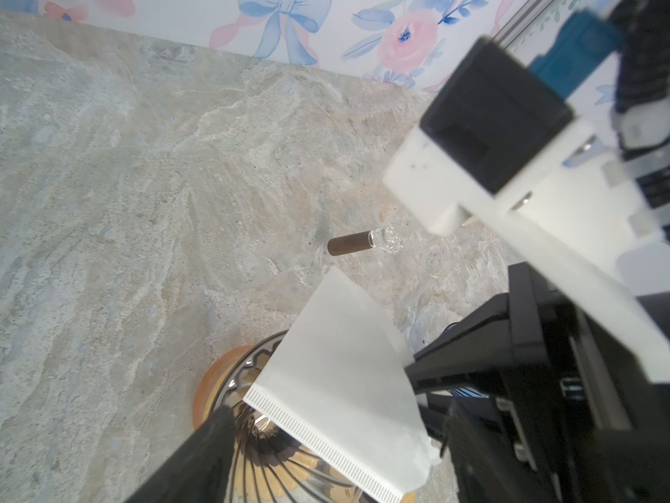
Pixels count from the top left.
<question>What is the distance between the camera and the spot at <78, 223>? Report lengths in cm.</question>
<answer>Roughly 28.1 cm.</answer>
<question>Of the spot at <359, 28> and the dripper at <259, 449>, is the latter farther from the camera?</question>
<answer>No</answer>
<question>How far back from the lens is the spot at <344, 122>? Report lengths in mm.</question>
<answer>Roughly 517 mm from the viewpoint.</answer>
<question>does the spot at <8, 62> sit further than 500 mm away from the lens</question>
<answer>No</answer>
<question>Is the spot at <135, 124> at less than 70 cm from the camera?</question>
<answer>Yes</answer>
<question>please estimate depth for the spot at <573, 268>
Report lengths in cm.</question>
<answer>Estimated at 7.3 cm.</answer>
